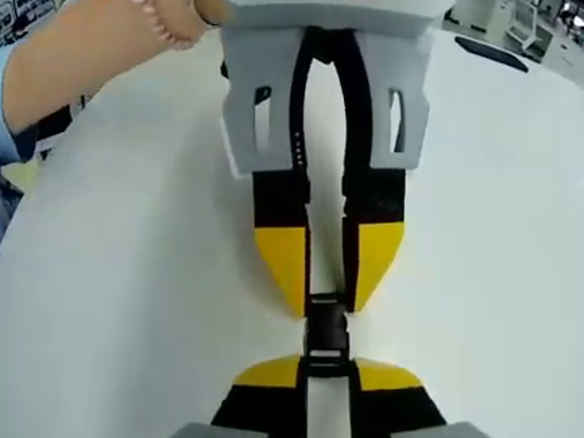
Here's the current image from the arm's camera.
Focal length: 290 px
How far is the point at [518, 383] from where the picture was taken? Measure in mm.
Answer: That's 101 mm.
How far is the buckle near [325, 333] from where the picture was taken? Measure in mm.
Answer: That's 122 mm.
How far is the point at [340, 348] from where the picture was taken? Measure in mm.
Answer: That's 118 mm.
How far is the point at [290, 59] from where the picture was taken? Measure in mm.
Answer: That's 91 mm.
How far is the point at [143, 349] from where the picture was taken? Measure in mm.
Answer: That's 127 mm.
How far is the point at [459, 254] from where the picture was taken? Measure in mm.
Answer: That's 151 mm.
